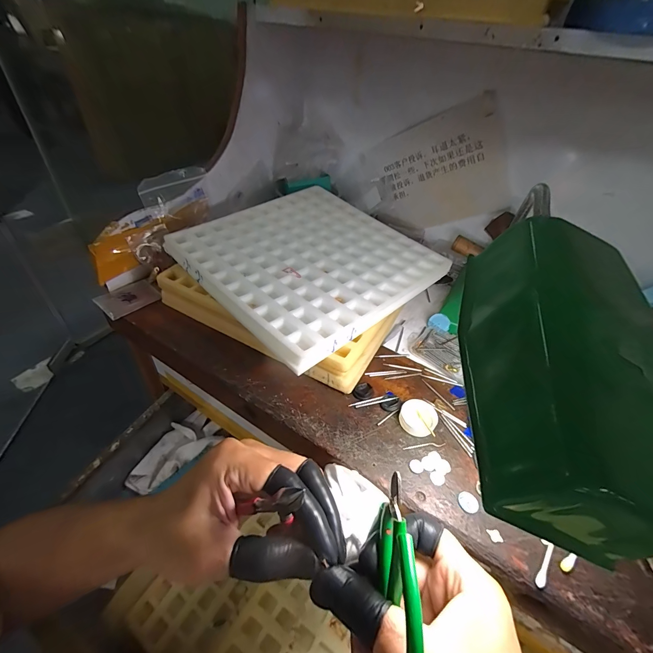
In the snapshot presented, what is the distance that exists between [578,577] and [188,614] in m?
0.399

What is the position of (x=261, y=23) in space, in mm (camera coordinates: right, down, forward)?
(-81, -378, 399)

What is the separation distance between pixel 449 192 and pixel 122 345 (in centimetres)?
154.8

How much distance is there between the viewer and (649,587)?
0.709 ft

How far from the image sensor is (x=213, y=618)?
367 millimetres

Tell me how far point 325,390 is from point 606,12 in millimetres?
401

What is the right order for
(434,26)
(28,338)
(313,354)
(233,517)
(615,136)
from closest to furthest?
(233,517)
(313,354)
(434,26)
(615,136)
(28,338)

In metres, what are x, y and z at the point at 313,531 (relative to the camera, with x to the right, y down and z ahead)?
(-0.008, 0.120, 0.188)

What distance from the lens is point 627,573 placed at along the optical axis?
22.1cm

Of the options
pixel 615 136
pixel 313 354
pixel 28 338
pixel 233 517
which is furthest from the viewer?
pixel 28 338

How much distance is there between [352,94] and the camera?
495 mm

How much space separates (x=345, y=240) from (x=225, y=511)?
335mm

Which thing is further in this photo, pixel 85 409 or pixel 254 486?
pixel 85 409

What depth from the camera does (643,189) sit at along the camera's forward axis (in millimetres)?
392

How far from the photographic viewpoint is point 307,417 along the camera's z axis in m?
0.292

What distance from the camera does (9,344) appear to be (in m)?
1.321

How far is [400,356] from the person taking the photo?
0.361m

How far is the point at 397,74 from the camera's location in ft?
1.460

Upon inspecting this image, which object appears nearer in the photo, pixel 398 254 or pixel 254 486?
pixel 254 486

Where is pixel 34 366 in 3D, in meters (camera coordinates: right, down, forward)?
(-1.283, 0.177, 1.405)

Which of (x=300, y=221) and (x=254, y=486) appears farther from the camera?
(x=300, y=221)

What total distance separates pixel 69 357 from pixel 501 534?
6.091 feet

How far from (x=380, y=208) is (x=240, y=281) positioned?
305 millimetres
